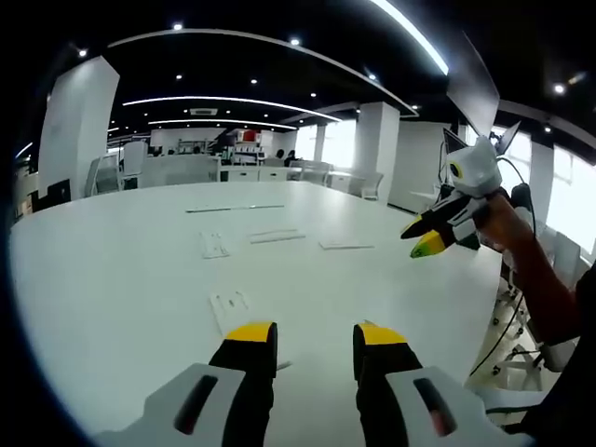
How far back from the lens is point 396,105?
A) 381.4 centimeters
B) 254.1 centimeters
A
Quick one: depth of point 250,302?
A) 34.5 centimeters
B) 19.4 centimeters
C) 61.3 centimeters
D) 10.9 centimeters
B
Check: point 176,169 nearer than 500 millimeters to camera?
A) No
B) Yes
A
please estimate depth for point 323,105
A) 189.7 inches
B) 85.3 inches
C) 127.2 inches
A
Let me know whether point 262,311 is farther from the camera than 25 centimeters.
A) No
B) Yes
A
